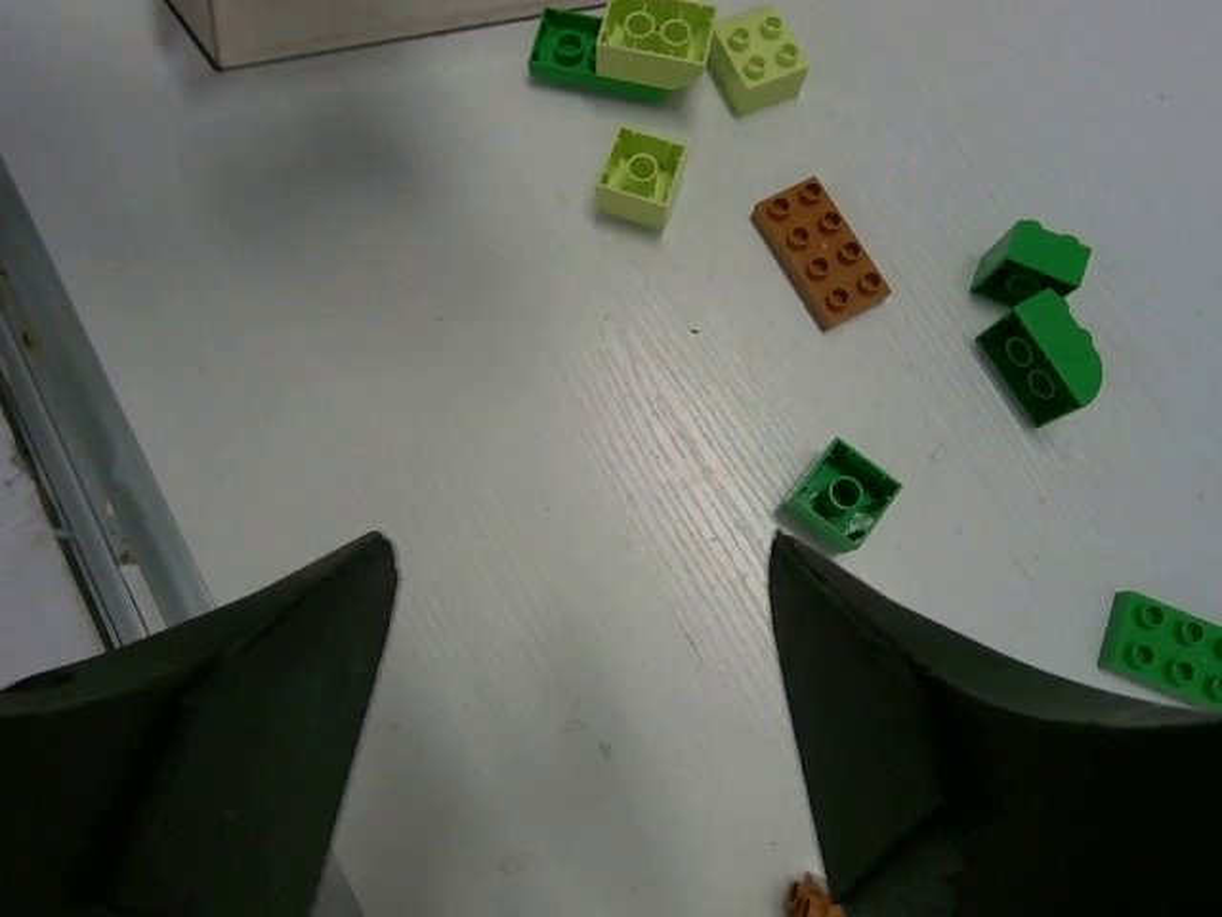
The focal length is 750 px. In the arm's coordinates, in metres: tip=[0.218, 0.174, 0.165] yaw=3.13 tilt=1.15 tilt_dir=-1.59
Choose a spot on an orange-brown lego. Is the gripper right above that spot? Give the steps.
Orange-brown lego: pixel (812, 239)
Where the gripper would land: (584, 609)
Error right in the image ≈ 0.096 m
Error up in the image ≈ 0.158 m
Image right, in the arm's axes = (cos(yaw), sin(yaw)) = (cos(3.13), sin(3.13)) = (-1.000, 0.012)
Image up, in the arm's axes = (-sin(yaw), cos(yaw)) = (-0.012, -1.000)
Move = error right × image right + error up × image up = 0.096 × (-1.000, 0.012) + 0.158 × (-0.012, -1.000) = (-0.098, -0.157) m
New position = tip + move = (0.218, 0.174) + (-0.098, -0.157) = (0.120, 0.017) m
Length of the move = √((-0.098)² + (-0.157)²) = 0.185 m
Lined up (within 0.02 m)? 0.185 ≥ 0.02, so no
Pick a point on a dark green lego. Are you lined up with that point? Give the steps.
Dark green lego: pixel (1041, 354)
Where the gripper would land: (584, 609)
Error right in the image ≈ 0.179 m
Error up in the image ≈ 0.099 m
Image right, in the arm's axes = (cos(yaw), sin(yaw)) = (cos(3.13), sin(3.13)) = (-1.000, 0.012)
Image up, in the arm's axes = (-sin(yaw), cos(yaw)) = (-0.012, -1.000)
Move = error right × image right + error up × image up = 0.179 × (-1.000, 0.012) + 0.099 × (-0.012, -1.000) = (-0.180, -0.097) m
New position = tip + move = (0.218, 0.174) + (-0.180, -0.097) = (0.038, 0.077) m
Length of the move = √((-0.180)² + (-0.097)²) = 0.204 m
Lined up (within 0.02 m)? 0.204 ≥ 0.02, so no
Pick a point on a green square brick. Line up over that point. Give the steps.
Green square brick: pixel (1156, 644)
Where the gripper would land: (584, 609)
Error right in the image ≈ 0.223 m
Error up in the image ≈ -0.012 m
Image right, in the arm's axes = (cos(yaw), sin(yaw)) = (cos(3.13), sin(3.13)) = (-1.000, 0.012)
Image up, in the arm's axes = (-sin(yaw), cos(yaw)) = (-0.012, -1.000)
Move = error right × image right + error up × image up = 0.223 × (-1.000, 0.012) + (-0.012) × (-0.012, -1.000) = (-0.223, 0.015) m
New position = tip + move = (0.218, 0.174) + (-0.223, 0.015) = (-0.005, 0.189) m
Length of the move = √((-0.223)² + 0.015²) = 0.224 m
Lined up before moving (within 0.02 m)? 0.224 ≥ 0.02, so no
